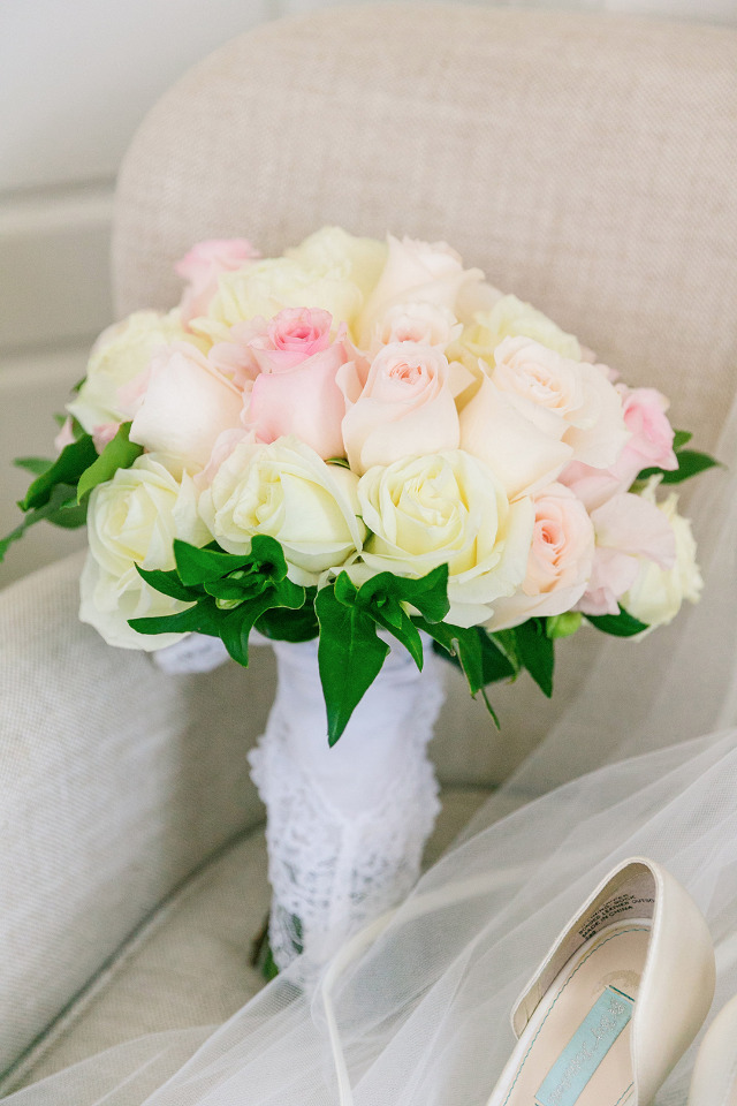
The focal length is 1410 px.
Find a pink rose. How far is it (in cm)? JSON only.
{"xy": [552, 560], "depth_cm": 48.0}
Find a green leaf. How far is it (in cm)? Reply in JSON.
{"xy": [346, 658], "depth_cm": 47.3}
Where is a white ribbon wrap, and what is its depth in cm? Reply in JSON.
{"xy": [337, 794], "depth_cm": 57.1}
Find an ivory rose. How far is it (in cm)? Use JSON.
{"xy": [135, 542], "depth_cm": 50.0}
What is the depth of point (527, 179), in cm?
64.6
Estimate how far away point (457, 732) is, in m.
0.755
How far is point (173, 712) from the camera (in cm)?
67.2
